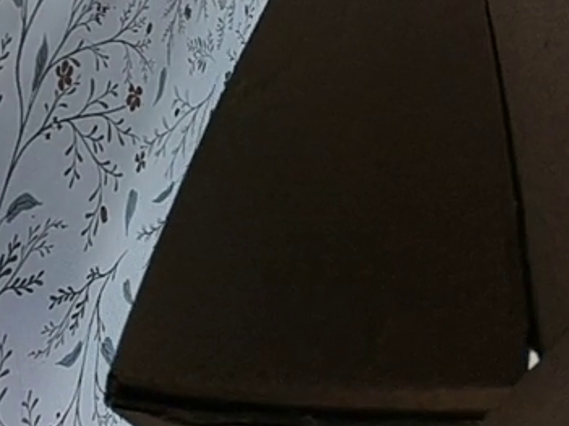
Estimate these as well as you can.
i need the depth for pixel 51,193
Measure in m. 0.296 m
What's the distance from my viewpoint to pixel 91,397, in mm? 346 mm
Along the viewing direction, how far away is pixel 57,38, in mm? 279 mm
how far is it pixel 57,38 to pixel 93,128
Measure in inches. 2.5 in
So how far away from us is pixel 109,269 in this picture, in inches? 14.1 in
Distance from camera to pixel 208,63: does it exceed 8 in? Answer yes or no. Yes
